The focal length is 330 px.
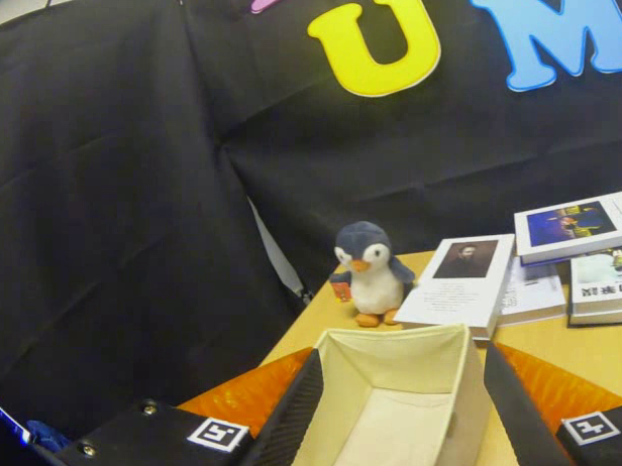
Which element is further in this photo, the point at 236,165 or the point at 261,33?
the point at 236,165

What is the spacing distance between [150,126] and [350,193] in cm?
65.4

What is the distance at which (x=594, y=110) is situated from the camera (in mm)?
480

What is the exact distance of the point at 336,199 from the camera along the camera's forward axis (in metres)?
0.981

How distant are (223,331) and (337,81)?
2.964ft

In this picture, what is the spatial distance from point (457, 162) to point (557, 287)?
1.466 ft

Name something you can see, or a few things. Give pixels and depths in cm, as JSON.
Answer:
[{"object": "cream fabric storage box", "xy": [392, 432], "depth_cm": 37.6}, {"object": "penguin plush", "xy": [371, 272], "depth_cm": 58.4}]

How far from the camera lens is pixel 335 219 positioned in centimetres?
102.0

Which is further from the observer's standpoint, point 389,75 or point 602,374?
point 389,75

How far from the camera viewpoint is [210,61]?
0.944 m

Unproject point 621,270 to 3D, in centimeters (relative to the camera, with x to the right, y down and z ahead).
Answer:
(43.5, 7.1, 31.7)

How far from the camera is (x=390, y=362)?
38.4cm

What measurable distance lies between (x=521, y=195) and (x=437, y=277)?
14.45 inches

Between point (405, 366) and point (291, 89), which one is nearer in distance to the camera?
point (405, 366)

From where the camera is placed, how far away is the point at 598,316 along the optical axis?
1.045 ft

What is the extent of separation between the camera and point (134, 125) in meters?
0.827

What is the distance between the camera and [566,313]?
380mm

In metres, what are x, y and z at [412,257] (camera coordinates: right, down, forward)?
(0.248, 0.072, 0.788)
